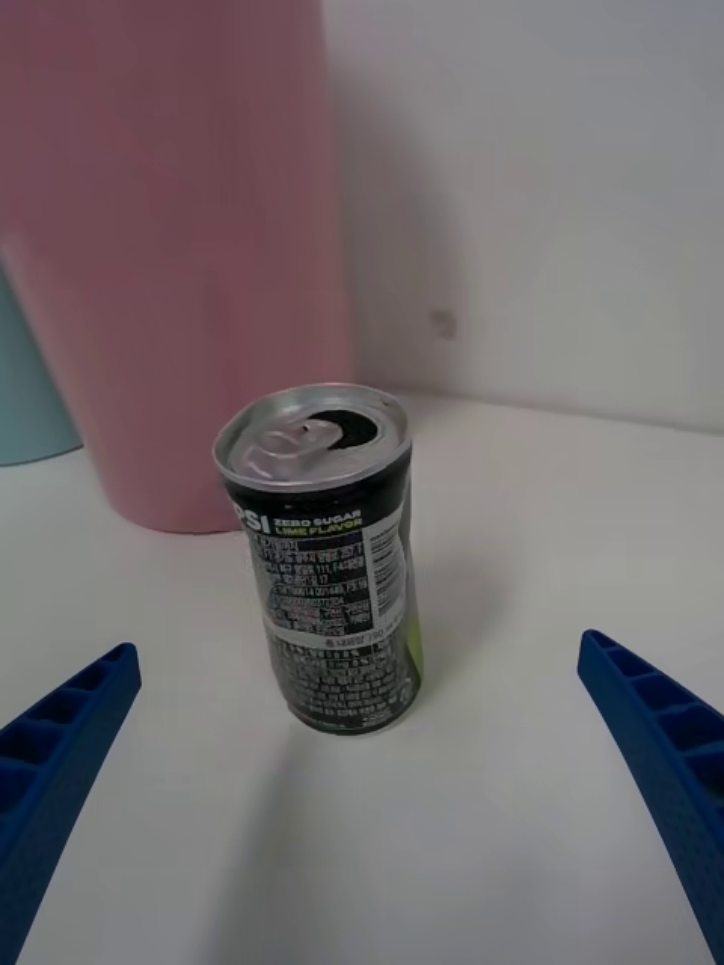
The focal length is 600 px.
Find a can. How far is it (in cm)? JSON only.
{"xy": [323, 501], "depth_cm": 13.8}
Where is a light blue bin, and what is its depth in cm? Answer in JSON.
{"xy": [30, 416], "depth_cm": 35.5}
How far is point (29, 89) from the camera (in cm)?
18.7
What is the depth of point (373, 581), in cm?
15.5
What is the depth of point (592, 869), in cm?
15.6
